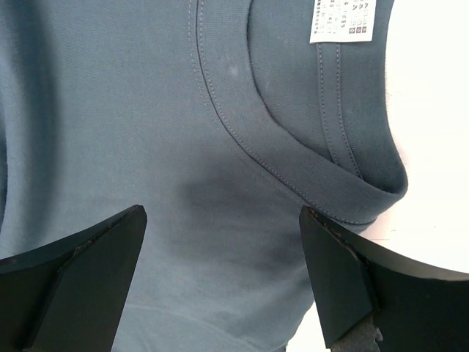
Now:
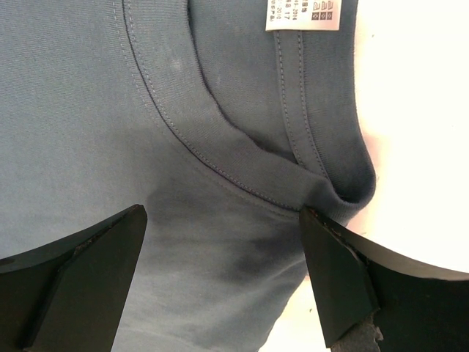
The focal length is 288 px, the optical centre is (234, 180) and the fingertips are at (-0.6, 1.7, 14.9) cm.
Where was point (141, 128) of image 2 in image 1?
[199, 123]
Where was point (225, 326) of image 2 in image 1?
[257, 315]
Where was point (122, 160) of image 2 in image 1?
[181, 150]
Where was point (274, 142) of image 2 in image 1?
[312, 139]
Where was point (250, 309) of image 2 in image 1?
[282, 298]
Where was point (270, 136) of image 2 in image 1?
[308, 133]
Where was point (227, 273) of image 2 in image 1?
[262, 263]
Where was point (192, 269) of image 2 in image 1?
[230, 256]
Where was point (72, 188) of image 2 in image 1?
[136, 174]
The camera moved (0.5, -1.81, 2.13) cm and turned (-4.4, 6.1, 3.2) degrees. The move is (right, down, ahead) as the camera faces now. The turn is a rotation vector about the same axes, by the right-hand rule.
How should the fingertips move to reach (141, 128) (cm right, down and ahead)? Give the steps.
Match in image 1: (199, 123)
Lens distortion: small
With the camera's turn undone = (199, 123) rotated by (4.4, -6.1, -3.2) degrees = (162, 101)
Parallax in y = 101 − 128 = -27 px
Pixels from centre = 101 − 180 = -79 px
Depth = (focal length × move down − pixels from centre × move ahead) / parallax = (288 × (-1.81) − (-79) × 2.13) / (-27) = (-521.28 − (-168.27)) / (-27) = -353.01 / (-27) = 13.1 cm
Right of the camera = (x − centre x) × depth / focal length = (141 − 234) × 13.1 / 288 = -4.2 cm
Down from the camera = (y − centre y) × depth / focal length = (128 − 180) × 13.1 / 288 = -2.4 cm
From the fingertips = (right, down, depth) − fingertips = (-4.2, -2.4, 13.1) − (-0.6, 1.7, 14.9) = (-3.6, -4.1, -1.8) cm
If I closed now, would that point be between the fingertips? no
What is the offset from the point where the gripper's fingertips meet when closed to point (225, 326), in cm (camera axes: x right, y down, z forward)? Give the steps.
Match in image 1: (257, 315)
Lens distortion: small
With the camera's turn undone = (257, 315) rotated by (4.4, -6.1, -3.2) degrees = (233, 288)
Parallax in y = 288 − 326 = -38 px
Pixels from centre = 288 − 180 = 108 px
Depth = (focal length × move down − pixels from centre × move ahead) / parallax = (288 × (-1.81) − 108 × 2.13) / (-38) = (-521.28 − 230.04) / (-38) = -751.32 / (-38) = 19.8 cm
Right of the camera = (x − centre x) × depth / focal length = (225 − 234) × 19.8 / 288 = -0.6 cm
Down from the camera = (y − centre y) × depth / focal length = (326 − 180) × 19.8 / 288 = 10.0 cm
From the fingertips = (right, down, depth) − fingertips = (-0.6, 10.0, 19.8) − (-0.6, 1.7, 14.9) = (0.0, 8.3, 4.9) cm
If I closed now, would that point be between the fingertips? no
